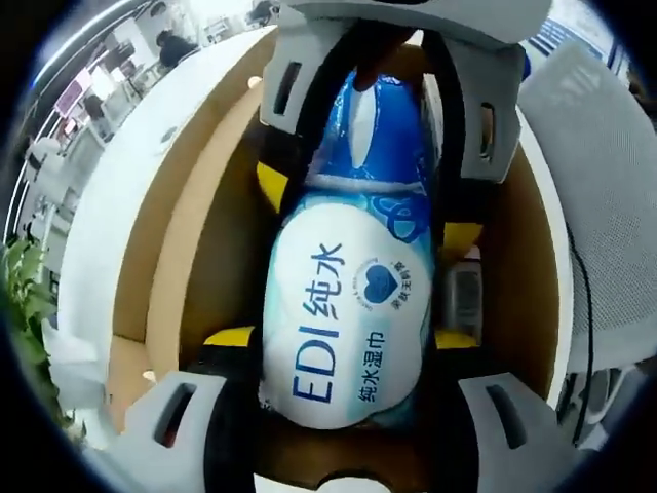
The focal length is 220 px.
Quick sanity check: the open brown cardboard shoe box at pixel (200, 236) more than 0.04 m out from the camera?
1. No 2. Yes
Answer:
2.
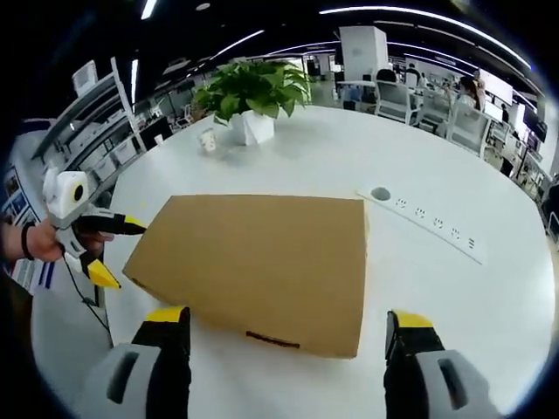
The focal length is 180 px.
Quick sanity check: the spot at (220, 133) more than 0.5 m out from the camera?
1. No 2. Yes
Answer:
2.
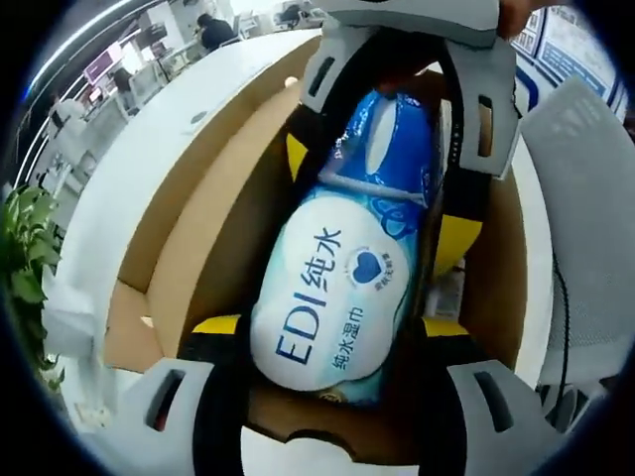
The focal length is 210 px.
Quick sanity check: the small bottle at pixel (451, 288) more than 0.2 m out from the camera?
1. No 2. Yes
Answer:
1.
